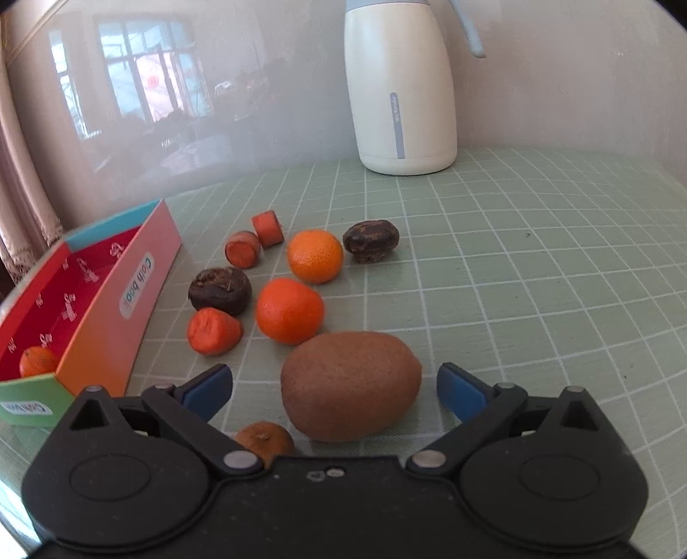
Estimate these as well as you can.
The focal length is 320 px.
<question>checking depth order, the brown kiwi or the red box nearer the camera?</question>
<answer>The brown kiwi</answer>
<question>Teleop here, how wide is the brown kiwi so I can set the jaws?</question>
<answer>5.8 cm</answer>
<question>What's the distance between the white thermos at [402, 82] and the small brownish fruit at [264, 439]?</question>
<answer>34.3 cm</answer>
<question>Given the white thermos and the small brownish fruit, return the one farther from the camera.</question>
<answer>The white thermos</answer>
